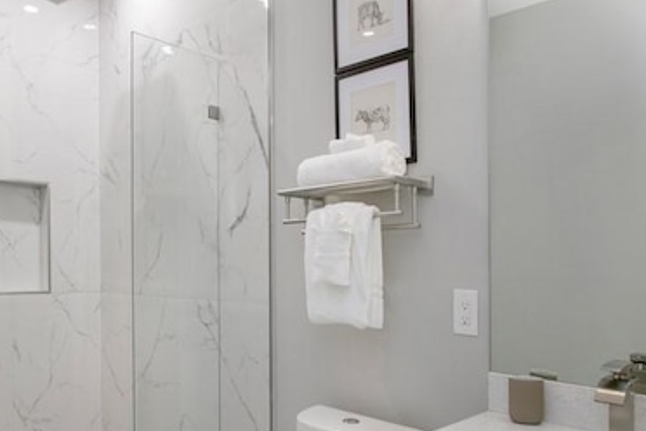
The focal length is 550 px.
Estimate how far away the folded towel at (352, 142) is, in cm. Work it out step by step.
Opposite edges: (328, 148), (375, 138)
Real span ~ 14.2 cm
Span in the image = sqrt((375 - 328)**2 + (148 - 138)**2) = 48 px
Depth = focal length * real span / span in the image = 550 * 14.2 / 48 = 162.7 cm
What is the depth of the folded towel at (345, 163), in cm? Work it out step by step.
Opposite edges: (296, 171), (404, 156)
Real span ~ 31.0 cm
Span in the image = sqrt((404 - 296)**2 + (171 - 156)**2) = 109 px
Depth = focal length * real span / span in the image = 550 * 31.0 / 109 = 156.4 cm
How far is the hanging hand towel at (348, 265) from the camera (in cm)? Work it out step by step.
Opposite edges: (343, 202), (343, 325)
Real span ~ 35.7 cm
Span in the image = 325 - 202 = 123 px
Depth = focal length * real span / span in the image = 550 * 35.7 / 123 = 159.6 cm
